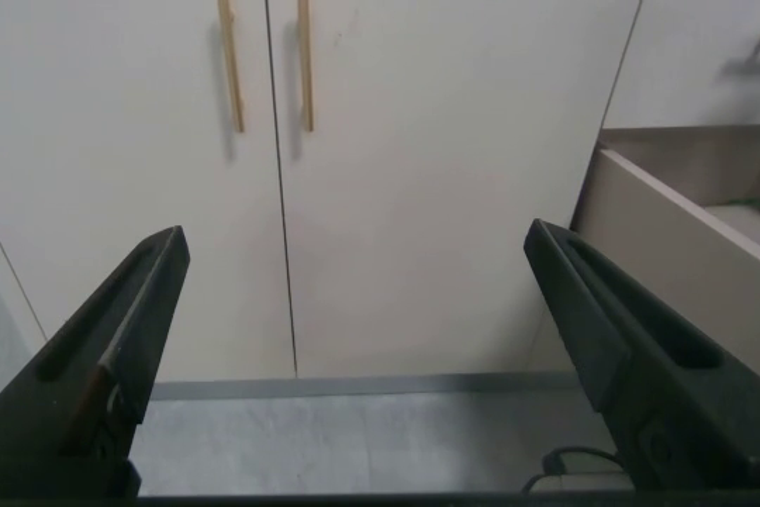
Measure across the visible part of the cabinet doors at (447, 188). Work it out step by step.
Real size: about 37.6 cm
Edges: (285, 188), (579, 188)
Size in the image = 579 - 285 = 294 px
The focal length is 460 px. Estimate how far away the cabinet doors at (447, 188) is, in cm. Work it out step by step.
Depth = focal length * real size / size in the image = 460 * 37.6 / 294 = 58.8 cm
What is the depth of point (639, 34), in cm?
48.7
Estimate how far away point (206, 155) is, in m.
0.559
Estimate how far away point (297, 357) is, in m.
0.761
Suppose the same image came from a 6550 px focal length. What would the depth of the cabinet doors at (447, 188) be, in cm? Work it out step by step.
Depth = focal length * real size / size in the image = 6550 * 37.6 / 294 = 837.7 cm
